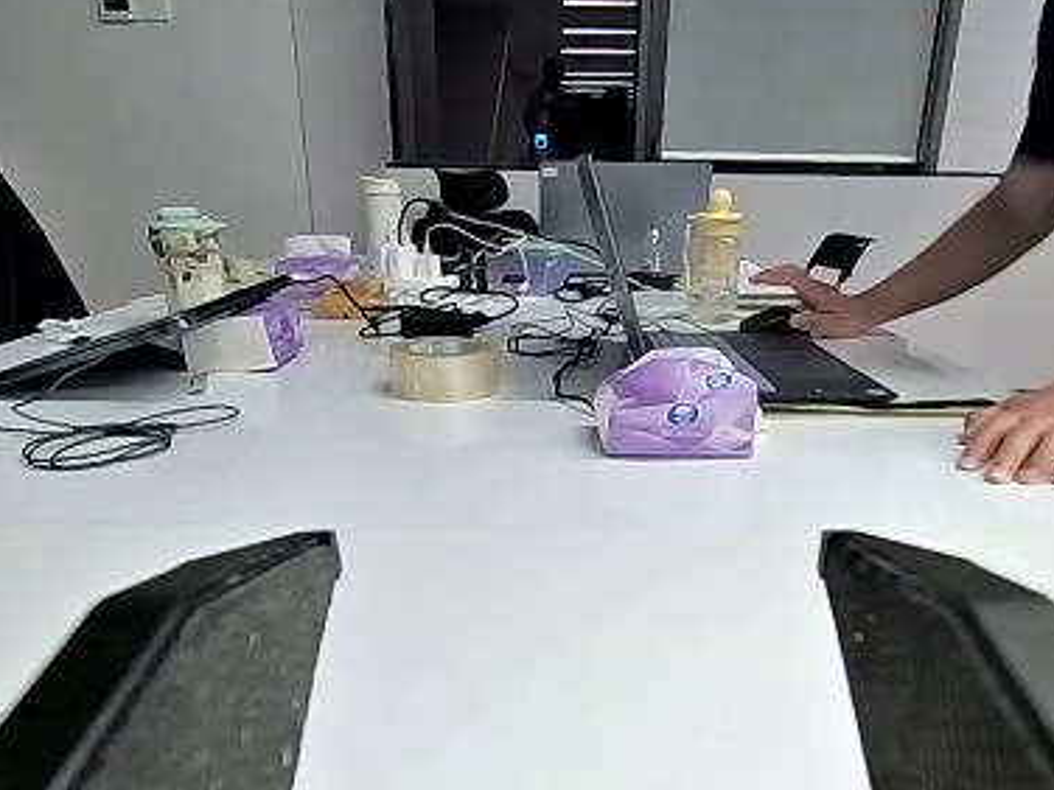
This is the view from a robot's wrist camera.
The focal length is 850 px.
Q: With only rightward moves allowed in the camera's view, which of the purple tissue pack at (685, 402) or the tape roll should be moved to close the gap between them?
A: The tape roll
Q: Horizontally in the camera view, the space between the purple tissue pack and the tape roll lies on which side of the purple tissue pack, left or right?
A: Left
